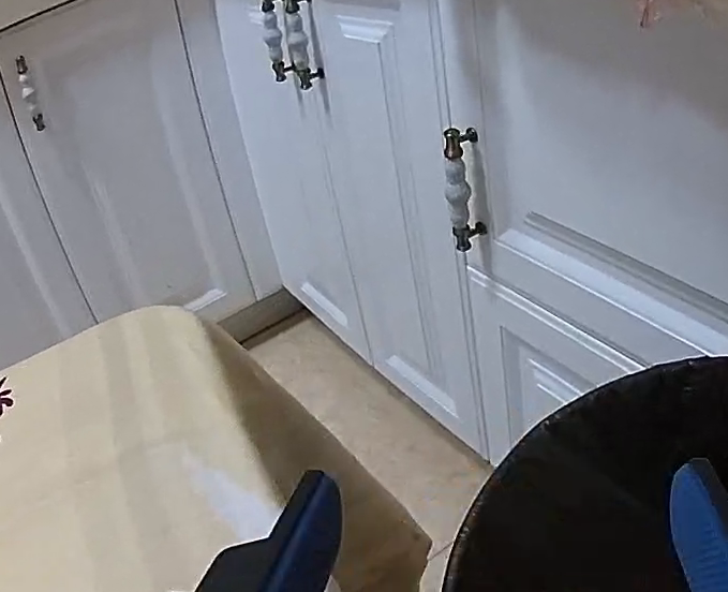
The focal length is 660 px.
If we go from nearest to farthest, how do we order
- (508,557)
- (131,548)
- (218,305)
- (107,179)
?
(131,548), (508,557), (107,179), (218,305)

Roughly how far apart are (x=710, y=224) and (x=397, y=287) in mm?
480

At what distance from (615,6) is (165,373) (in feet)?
1.079

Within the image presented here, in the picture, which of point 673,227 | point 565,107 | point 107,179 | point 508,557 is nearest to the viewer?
point 508,557

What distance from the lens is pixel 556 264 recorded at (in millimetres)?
529

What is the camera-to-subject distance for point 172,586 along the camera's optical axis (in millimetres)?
177

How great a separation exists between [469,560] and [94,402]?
0.540 feet

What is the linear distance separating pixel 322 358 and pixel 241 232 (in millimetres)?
270

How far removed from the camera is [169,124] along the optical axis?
1.009 metres

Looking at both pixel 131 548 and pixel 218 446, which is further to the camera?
pixel 218 446

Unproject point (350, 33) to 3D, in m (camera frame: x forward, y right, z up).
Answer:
(0.646, -0.023, 0.270)

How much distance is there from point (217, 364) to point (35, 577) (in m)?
0.111

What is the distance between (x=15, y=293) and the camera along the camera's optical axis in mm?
974

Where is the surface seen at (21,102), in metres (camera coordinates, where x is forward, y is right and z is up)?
(0.856, -0.522, 0.281)

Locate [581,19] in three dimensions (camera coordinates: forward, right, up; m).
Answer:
(0.389, 0.136, 0.184)

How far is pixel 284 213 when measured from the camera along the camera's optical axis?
3.497ft

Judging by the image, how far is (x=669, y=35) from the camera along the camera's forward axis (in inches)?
13.21

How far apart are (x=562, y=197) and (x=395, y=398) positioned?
638 millimetres

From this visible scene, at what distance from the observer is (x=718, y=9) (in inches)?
9.56

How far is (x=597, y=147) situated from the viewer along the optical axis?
1.405 ft

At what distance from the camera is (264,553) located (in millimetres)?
94

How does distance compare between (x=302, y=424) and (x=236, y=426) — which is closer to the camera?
(x=236, y=426)

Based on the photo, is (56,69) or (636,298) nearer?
(636,298)
